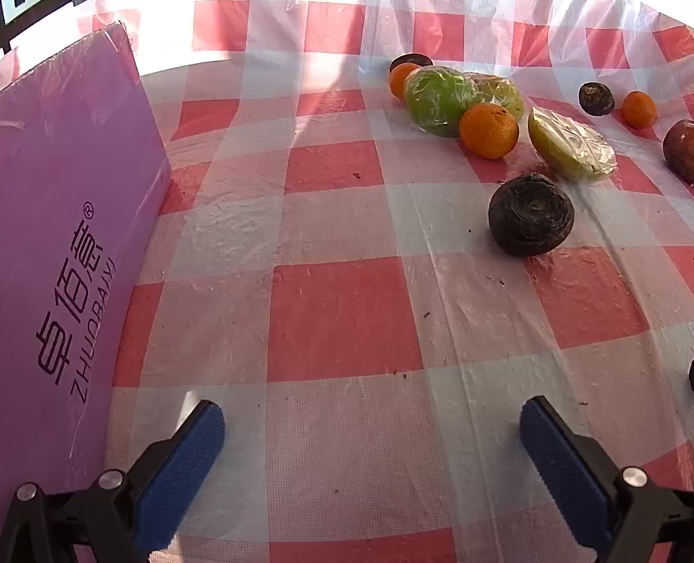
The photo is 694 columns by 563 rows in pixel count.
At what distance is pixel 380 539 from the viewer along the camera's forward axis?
0.086 metres

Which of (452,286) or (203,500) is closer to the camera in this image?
(203,500)

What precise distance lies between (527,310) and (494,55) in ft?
1.057

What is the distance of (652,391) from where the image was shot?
10.3 cm

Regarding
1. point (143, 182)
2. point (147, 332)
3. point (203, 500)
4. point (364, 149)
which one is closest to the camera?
point (203, 500)

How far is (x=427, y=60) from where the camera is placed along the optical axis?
0.292m

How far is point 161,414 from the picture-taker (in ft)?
0.380

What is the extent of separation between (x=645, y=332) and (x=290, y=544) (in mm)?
170

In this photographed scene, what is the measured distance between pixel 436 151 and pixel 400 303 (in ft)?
0.416

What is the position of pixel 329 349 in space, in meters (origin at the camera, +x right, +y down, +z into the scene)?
(-0.007, 0.025, 0.130)

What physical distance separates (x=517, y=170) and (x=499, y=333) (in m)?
0.128

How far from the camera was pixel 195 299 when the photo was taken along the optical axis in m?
0.151

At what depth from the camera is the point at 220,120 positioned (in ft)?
0.917

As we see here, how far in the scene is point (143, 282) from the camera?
16.1 cm

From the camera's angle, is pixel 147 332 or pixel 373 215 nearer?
pixel 147 332

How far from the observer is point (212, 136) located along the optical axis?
0.848 ft

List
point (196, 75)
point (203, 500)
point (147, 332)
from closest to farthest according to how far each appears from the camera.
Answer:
point (203, 500) → point (147, 332) → point (196, 75)

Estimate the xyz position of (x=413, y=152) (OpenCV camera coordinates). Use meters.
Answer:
(0.042, -0.084, 0.218)

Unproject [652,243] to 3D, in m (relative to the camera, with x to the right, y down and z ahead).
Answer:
(0.184, -0.028, 0.158)

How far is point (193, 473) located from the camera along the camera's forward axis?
84 millimetres

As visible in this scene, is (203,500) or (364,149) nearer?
(203,500)

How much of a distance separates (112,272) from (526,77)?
413 millimetres
